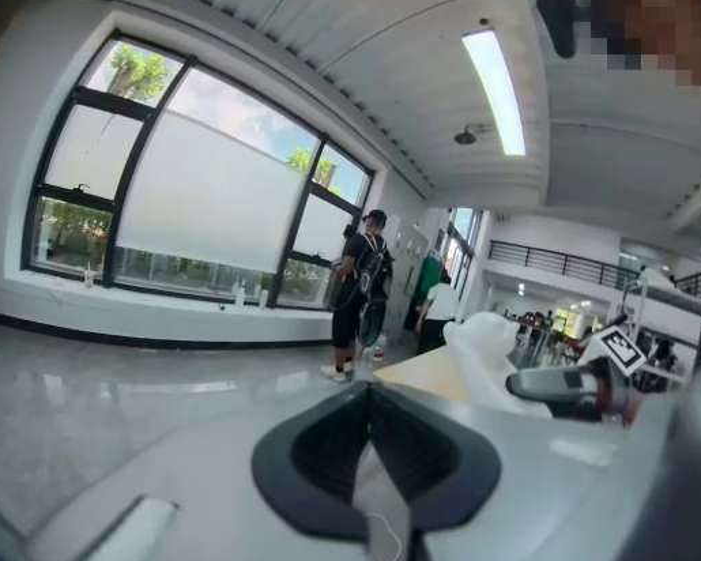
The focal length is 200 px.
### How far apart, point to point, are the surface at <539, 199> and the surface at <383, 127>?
Somewhere around 2.19 m.

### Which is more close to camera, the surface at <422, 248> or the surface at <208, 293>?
Looks like the surface at <208, 293>.

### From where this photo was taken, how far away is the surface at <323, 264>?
2.65 m from the camera.

